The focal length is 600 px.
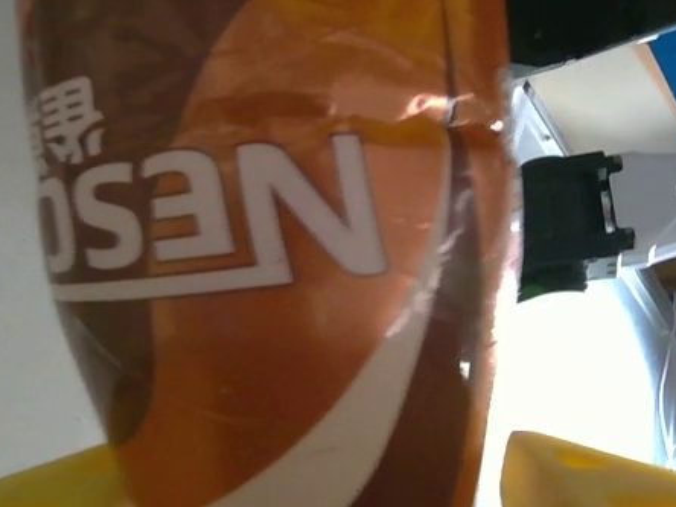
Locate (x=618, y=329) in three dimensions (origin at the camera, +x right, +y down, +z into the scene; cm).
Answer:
(33.4, 9.0, 71.6)

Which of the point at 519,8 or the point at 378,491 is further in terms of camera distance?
the point at 519,8

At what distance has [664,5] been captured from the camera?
9.5cm

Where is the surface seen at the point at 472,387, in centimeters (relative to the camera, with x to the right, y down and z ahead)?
(1.4, 1.4, 6.3)

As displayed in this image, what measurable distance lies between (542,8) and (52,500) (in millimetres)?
117

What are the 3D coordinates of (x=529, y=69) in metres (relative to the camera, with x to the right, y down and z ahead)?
(0.040, -0.039, 0.125)

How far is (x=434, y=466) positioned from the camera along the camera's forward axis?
6.3 centimetres

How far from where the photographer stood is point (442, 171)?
5.9 cm

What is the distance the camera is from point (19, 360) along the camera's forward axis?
0.832ft

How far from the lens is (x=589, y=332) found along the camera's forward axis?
2.159ft

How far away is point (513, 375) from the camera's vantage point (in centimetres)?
53.3

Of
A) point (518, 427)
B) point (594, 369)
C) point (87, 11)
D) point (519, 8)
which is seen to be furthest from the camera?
point (594, 369)

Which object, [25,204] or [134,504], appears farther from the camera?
[25,204]

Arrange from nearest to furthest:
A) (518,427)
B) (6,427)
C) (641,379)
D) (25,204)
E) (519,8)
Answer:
(519,8) → (6,427) → (25,204) → (518,427) → (641,379)

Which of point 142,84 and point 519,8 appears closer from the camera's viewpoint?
point 142,84

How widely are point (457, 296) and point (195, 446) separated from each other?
30mm

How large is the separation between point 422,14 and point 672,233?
0.335 m

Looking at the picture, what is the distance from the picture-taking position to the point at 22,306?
0.846 feet

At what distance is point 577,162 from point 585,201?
0.025 m

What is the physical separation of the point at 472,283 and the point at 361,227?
0.014 m

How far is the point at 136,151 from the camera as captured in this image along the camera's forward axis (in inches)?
2.19

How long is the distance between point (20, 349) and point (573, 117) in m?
0.628

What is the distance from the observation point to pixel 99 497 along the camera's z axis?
2.76 inches
